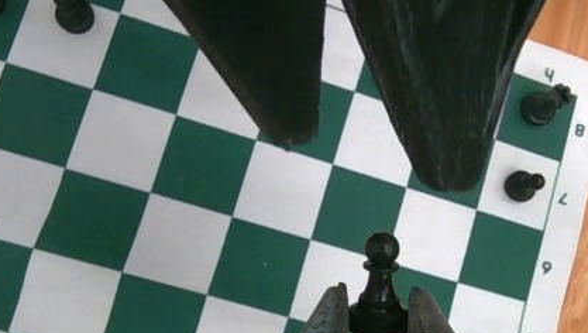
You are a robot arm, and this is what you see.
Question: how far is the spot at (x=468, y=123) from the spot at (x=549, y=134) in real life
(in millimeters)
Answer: 218 mm or so.

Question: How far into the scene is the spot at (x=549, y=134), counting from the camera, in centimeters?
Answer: 30.0 cm, roughly.

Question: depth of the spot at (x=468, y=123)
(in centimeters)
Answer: It's 10.6 cm away.

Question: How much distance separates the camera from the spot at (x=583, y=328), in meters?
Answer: That's 0.285 m.

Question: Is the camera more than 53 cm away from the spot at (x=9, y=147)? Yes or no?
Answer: no

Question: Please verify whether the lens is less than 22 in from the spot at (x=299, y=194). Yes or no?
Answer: yes

